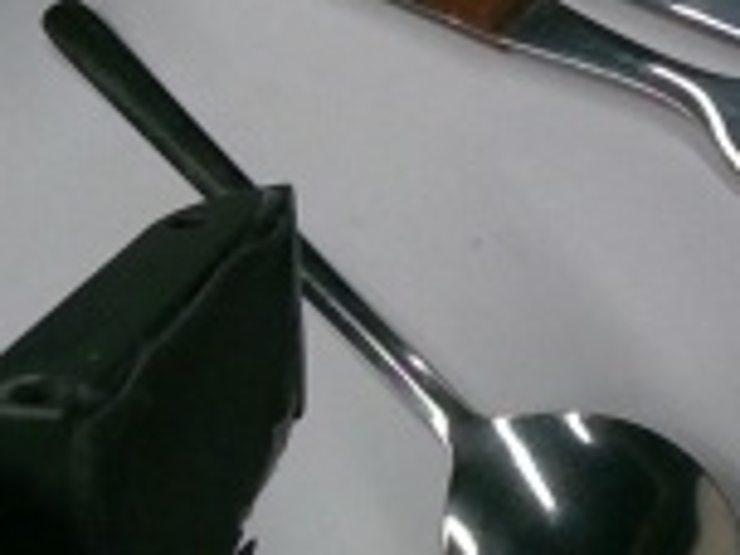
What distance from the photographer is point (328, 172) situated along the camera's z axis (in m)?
0.191

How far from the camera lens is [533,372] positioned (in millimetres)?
159

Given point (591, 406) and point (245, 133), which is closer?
point (591, 406)

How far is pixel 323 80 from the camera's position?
20.2 cm

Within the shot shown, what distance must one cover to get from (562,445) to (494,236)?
42mm

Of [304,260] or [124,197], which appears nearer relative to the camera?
[304,260]

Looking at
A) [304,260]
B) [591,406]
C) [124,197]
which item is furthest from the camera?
[124,197]

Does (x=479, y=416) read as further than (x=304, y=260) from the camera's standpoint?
No

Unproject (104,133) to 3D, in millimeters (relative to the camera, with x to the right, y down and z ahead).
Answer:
(-49, -28, 215)

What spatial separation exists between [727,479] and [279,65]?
11.6 centimetres

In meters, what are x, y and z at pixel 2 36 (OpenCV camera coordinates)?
(-0.076, -0.052, 0.240)

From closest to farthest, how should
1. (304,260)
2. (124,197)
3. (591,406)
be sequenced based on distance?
(591,406) → (304,260) → (124,197)

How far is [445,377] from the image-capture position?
0.165 metres

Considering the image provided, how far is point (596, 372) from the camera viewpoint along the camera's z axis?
15.5cm

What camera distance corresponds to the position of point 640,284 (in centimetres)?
15.9

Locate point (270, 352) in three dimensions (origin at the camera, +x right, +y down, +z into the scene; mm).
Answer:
(-8, 6, 91)

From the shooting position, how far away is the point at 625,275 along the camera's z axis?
161 mm

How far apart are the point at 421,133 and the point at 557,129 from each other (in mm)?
25

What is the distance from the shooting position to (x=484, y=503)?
0.144 metres

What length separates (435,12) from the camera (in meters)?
0.192

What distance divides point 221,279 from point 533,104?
0.366ft

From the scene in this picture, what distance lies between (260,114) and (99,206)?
33mm
